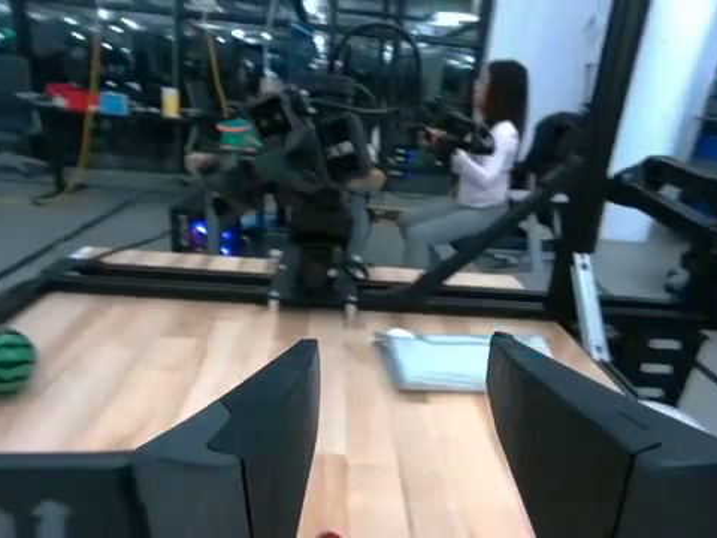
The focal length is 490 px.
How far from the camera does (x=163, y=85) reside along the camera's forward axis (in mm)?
3946

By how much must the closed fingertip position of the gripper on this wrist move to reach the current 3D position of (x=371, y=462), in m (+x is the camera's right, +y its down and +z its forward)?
(0.001, 0.145, 0.301)

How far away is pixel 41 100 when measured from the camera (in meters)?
3.862

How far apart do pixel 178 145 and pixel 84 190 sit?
3.009ft

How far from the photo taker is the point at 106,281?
67.6 cm

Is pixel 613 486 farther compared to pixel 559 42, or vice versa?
pixel 559 42

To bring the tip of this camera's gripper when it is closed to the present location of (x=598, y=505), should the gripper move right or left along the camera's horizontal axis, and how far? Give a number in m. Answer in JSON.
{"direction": "right", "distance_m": 0.023}

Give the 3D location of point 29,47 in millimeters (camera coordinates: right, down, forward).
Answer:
(-2733, -1840, 3969)

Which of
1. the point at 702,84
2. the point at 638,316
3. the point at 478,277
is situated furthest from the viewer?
the point at 702,84

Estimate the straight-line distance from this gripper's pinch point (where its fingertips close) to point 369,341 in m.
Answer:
0.506

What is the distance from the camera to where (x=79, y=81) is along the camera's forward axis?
13.330ft

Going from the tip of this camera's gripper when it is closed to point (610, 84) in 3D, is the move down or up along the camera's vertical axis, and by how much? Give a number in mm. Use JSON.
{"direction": "up", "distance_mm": 254}

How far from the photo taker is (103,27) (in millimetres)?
3870

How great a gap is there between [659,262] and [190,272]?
362.1cm

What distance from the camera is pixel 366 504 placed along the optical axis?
368mm

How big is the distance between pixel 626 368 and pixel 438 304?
30.2cm

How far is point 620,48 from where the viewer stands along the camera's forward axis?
1.964 feet

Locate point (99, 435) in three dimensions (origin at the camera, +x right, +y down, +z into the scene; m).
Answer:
(-0.222, 0.143, 0.408)

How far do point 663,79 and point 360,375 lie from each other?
405.2 cm

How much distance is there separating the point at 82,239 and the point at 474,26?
10.713ft

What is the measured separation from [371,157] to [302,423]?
407 millimetres

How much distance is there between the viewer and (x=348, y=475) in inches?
15.49

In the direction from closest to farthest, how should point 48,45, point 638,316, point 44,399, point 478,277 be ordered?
point 44,399, point 638,316, point 478,277, point 48,45

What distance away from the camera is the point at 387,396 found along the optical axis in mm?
505

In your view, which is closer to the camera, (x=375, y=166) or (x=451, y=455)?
(x=451, y=455)

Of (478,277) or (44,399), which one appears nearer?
(44,399)

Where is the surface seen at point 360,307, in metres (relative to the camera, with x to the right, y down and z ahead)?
(0.003, 0.055, 0.694)
